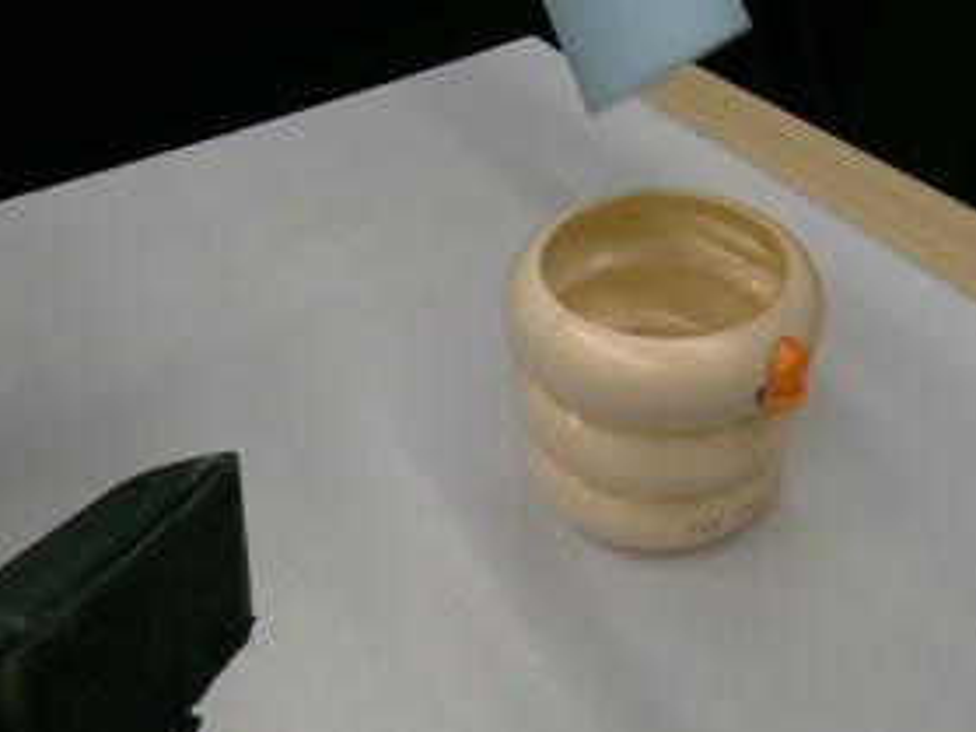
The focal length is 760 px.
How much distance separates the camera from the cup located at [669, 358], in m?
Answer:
0.216 m.
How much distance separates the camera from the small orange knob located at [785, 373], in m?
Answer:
0.218 m.
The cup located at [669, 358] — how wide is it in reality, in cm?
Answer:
8.8 cm.
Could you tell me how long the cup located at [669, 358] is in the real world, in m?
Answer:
0.126 m.
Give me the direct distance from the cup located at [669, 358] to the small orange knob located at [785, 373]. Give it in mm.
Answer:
34 mm.
